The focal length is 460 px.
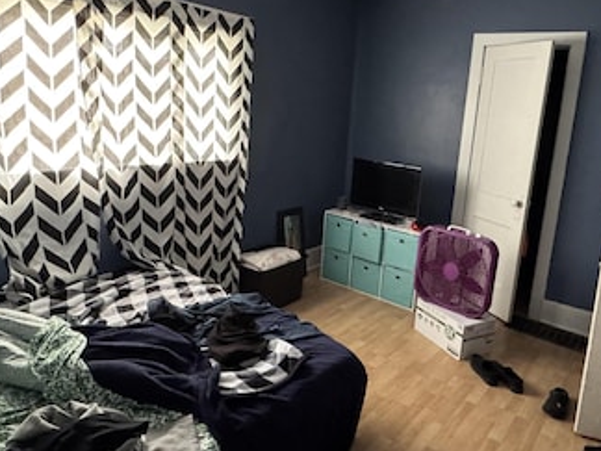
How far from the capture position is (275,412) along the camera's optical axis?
155 cm

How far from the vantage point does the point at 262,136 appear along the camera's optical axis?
328cm

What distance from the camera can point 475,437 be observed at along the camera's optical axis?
2.14 metres

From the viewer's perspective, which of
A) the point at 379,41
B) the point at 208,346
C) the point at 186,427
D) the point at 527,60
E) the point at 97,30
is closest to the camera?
the point at 186,427

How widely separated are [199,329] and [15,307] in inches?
32.8

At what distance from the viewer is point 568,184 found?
295 centimetres

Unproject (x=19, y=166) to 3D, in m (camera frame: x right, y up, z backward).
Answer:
(-1.26, 0.28, -2.15)

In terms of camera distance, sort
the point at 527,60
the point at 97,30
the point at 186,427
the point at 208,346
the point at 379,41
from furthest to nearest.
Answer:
1. the point at 379,41
2. the point at 527,60
3. the point at 97,30
4. the point at 208,346
5. the point at 186,427

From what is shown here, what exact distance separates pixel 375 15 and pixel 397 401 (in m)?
2.99

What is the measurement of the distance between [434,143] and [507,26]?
0.99m

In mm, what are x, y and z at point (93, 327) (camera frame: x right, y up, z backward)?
(-814, -394, -1938)

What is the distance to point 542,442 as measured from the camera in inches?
82.9

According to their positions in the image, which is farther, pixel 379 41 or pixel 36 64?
pixel 379 41

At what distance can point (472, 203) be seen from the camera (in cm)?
338

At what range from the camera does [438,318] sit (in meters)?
2.89

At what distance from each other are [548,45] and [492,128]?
0.66 meters

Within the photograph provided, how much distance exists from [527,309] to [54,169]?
3172mm

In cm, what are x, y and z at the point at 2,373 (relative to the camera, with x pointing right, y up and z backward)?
(-94, -46, -158)

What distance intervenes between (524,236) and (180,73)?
2.49 m

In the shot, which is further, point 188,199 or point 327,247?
point 327,247

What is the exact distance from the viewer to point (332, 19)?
3568mm

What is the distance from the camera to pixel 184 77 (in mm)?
2690

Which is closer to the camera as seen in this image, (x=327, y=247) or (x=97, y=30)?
(x=97, y=30)
